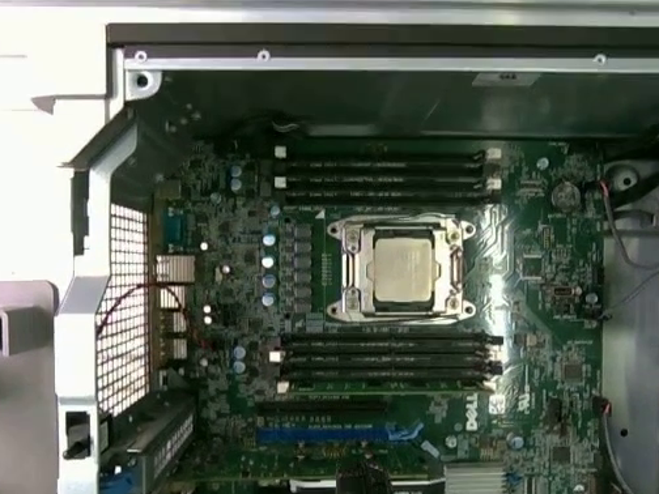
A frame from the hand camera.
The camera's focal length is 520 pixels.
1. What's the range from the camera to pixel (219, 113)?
Roughly 31.0 centimeters.
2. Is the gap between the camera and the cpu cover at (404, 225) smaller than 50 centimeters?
Yes.
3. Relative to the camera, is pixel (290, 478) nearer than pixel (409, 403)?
Yes.
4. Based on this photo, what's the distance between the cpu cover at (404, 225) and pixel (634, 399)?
Roughly 21.6 centimeters.
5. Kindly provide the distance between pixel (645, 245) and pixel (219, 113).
Roughly 31.6 centimeters.
